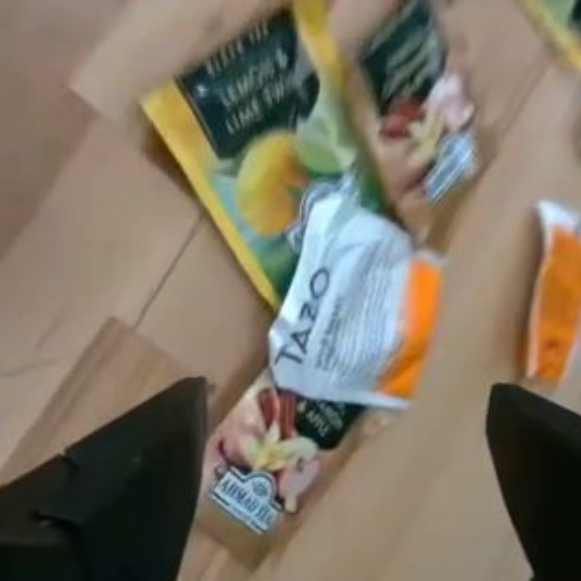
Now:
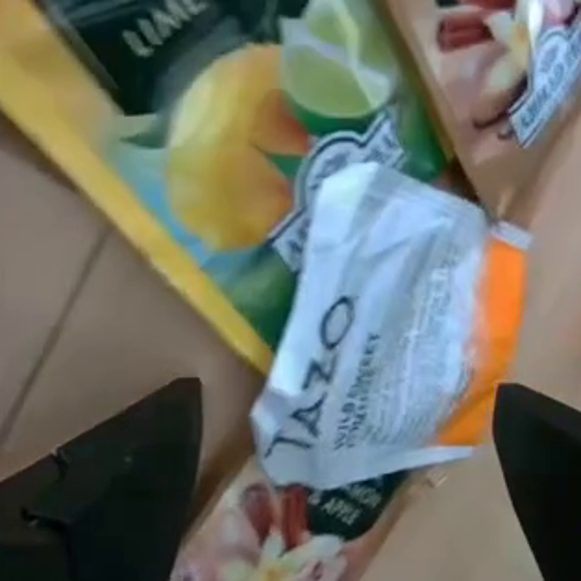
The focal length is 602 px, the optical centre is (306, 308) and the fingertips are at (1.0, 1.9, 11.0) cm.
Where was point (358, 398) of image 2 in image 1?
[330, 336]
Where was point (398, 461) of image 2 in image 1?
[355, 395]
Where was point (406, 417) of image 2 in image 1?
[359, 358]
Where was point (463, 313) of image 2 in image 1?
[397, 298]
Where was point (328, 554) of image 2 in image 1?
[307, 454]
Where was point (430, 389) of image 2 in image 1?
[374, 343]
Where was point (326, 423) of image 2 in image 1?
[311, 347]
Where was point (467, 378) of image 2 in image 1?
[399, 341]
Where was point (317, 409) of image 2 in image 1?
[306, 335]
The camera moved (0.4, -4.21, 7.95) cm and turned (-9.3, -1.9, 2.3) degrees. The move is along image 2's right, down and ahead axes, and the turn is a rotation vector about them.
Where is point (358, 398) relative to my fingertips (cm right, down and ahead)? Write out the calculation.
In image 1: (330, 336)
Lens distortion: small
Without the rotation = (330, 336) rotated by (9.3, 1.9, -2.3) degrees = (349, 237)
Parallax in y = 237 - 398 = -161 px
Pixels from centre = 237 - 308 = -71 px
Depth = (focal length * move down - pixels from centre * move ahead) / parallax = (602 * (-4.21) - (-71) * 7.95) / (-161) = (-2534.42 - (-564.45)) / (-161) = -1969.97 / (-161) = 12.2 cm
Right of the camera = (x - centre x) * depth / focal length = (358 - 306) * 12.2 / 602 = 1.1 cm
Down from the camera = (y - centre y) * depth / focal length = (398 - 308) * 12.2 / 602 = 1.8 cm
From the fingertips = (right, down, depth) - fingertips = (1.1, 1.8, 12.2) - (1.0, 1.9, 11.0) = (0.1, -0.1, 1.2) cm
Between the fingers? maybe
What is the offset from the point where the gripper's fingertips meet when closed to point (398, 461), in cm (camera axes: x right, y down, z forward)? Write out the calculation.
In image 1: (355, 395)
Lens distortion: small
Without the rotation = (355, 395) rotated by (9.3, 1.9, -2.3) degrees = (376, 294)
Parallax in y = 294 - 461 = -167 px
Pixels from centre = 294 - 308 = -14 px
Depth = (focal length * move down - pixels from centre * move ahead) / parallax = (602 * (-4.21) - (-14) * 7.95) / (-167) = (-2534.42 - (-111.3)) / (-167) = -2423.12 / (-167) = 14.5 cm
Right of the camera = (x - centre x) * depth / focal length = (398 - 306) * 14.5 / 602 = 2.2 cm
Down from the camera = (y - centre y) * depth / focal length = (461 - 308) * 14.5 / 602 = 3.7 cm
From the fingertips = (right, down, depth) - fingertips = (2.2, 3.7, 14.5) - (1.0, 1.9, 11.0) = (1.2, 1.8, 3.5) cm
Between the fingers? no
